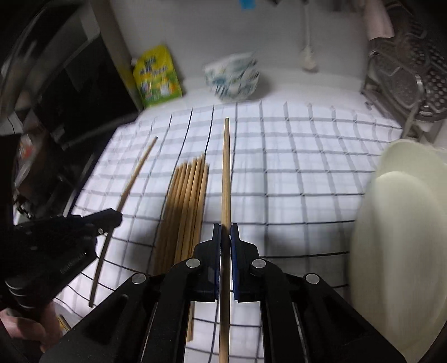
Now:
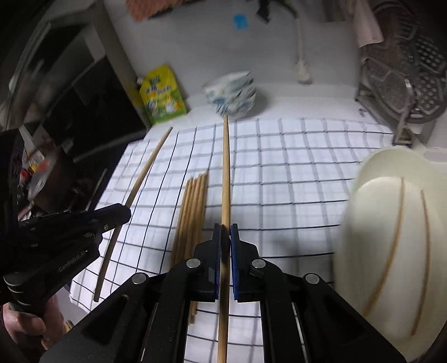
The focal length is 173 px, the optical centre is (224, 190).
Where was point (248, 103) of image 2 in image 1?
[250, 85]
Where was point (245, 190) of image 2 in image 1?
[247, 178]
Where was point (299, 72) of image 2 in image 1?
[305, 59]
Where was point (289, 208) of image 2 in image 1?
[297, 200]
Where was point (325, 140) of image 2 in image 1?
[333, 129]
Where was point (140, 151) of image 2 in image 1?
[130, 134]
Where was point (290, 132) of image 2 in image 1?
[297, 117]
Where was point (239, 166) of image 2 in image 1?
[240, 151]
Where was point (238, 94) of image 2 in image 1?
[241, 74]
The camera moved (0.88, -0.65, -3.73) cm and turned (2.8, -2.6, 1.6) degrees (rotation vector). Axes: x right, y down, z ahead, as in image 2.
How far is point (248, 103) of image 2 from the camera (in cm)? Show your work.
Same point in image 1: (250, 85)
Lens distortion: too large to triangulate
Depth by eye ≈ 34.7 cm
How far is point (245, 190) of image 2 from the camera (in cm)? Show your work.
Same point in image 1: (247, 178)
Lens distortion: small
Without the rotation = (247, 178) rotated by (-2.8, 2.6, -1.6) degrees = (255, 186)
Disparity in x = 255 - 245 = 10 px
Pixels from centre = 255 - 224 = 31 px
Depth = (focal length * move right - pixels from centre * move ahead) / disparity = (173 * 0.88 - 31 * (-3.73)) / 10 = (152.24 - (-115.63)) / 10 = 267.87 / 10 = 26.8 cm
